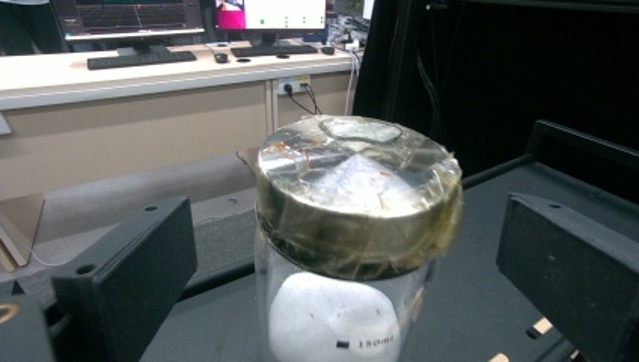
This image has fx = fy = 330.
how far the surface at (186,49) from the surface at (562,239)
190.6 cm

Depth of the surface at (186,49) from the viewer?
168.7 cm

How far do you reckon the surface at (379,44) is from the surface at (389,26)?
6.0 cm

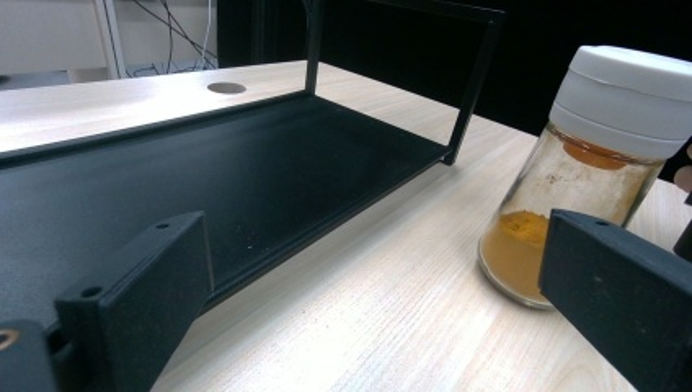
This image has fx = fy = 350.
how far the surface at (118,162) from the jar at (580,182)
27.7 cm

Depth of the jar at (580,182) from the viewer?
15.9 cm

How far do you reckon the surface at (518,309) is from the surface at (642,121)?
10.8 cm

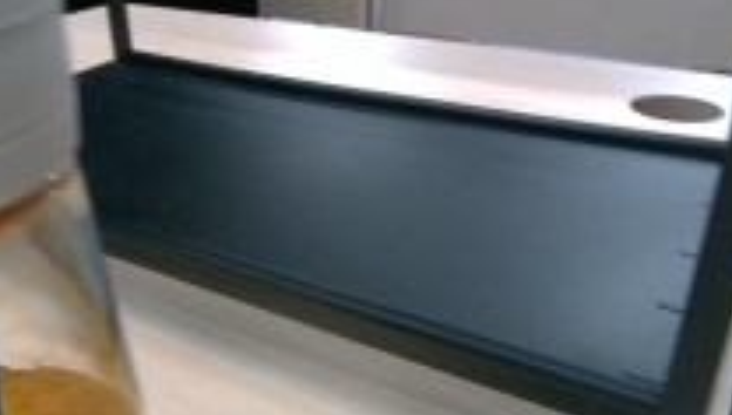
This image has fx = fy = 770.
how far the surface at (184,26) from the surface at (673,89)
40.0 cm

Depth of the surface at (473,93) from the viewer?
49.0 cm

How far do you reckon the surface at (473,93) is from the surface at (434,79)?
3.6 cm

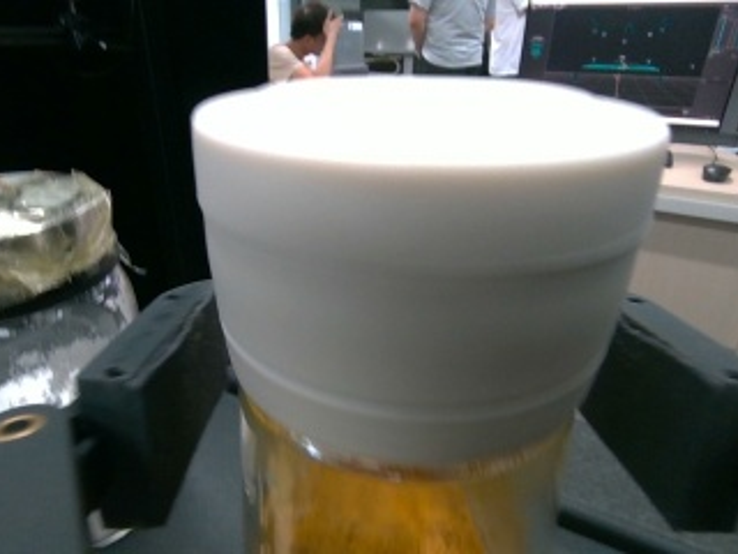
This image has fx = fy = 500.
how far the surface at (706,255) from the surface at (665,273)
10.4 cm

Depth of the surface at (151,45) from the viewer?
104.6 cm

How far do you reckon the surface at (151,45) is from the surface at (736,188)?
143.8 cm

